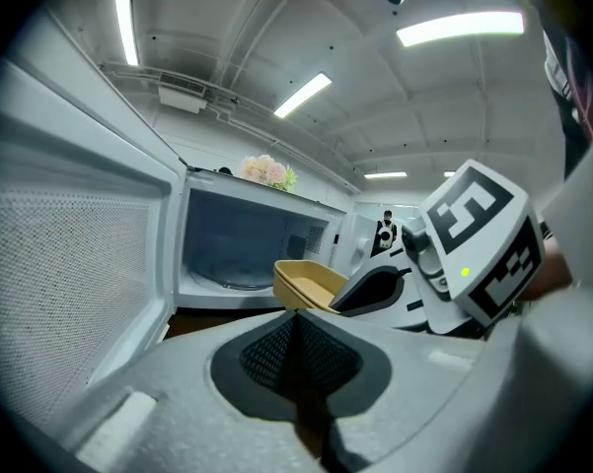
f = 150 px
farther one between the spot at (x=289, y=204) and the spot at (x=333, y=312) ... spot at (x=289, y=204)
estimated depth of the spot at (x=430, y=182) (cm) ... 359
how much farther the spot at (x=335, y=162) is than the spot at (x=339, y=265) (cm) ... 378
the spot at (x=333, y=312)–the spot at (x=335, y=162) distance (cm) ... 475
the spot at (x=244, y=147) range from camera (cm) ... 298
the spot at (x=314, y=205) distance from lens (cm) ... 30
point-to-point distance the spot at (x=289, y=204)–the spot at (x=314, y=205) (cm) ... 6
